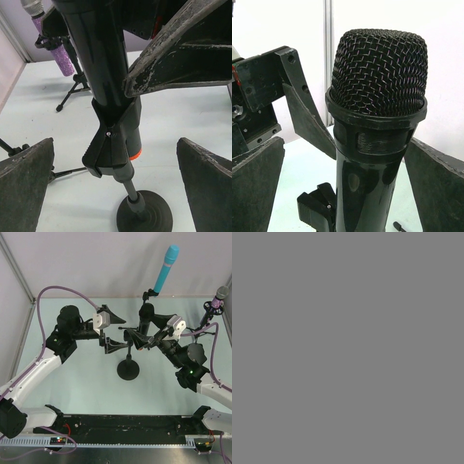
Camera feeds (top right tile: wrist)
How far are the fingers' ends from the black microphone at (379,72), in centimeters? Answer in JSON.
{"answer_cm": 7.9}
